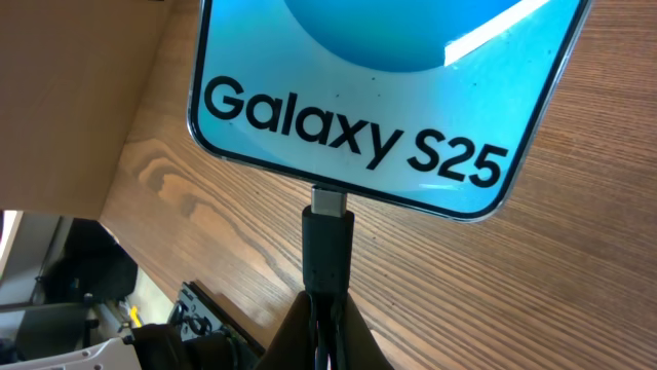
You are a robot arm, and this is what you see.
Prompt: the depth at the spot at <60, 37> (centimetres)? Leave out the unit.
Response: 64

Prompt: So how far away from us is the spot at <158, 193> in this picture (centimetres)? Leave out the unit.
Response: 65

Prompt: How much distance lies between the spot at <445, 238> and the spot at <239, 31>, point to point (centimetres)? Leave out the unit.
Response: 32

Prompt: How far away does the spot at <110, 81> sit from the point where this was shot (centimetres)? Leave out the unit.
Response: 71

